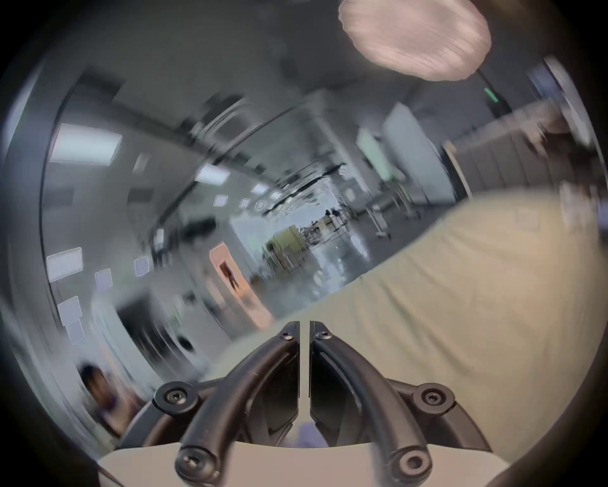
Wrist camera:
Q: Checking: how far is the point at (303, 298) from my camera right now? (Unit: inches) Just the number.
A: 119.4
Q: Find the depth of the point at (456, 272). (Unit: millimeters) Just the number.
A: 440
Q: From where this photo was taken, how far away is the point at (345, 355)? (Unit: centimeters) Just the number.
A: 6.7
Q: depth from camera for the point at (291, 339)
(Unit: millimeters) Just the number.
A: 81
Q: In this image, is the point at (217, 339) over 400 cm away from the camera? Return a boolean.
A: False
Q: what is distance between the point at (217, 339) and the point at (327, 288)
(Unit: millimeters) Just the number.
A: 1860
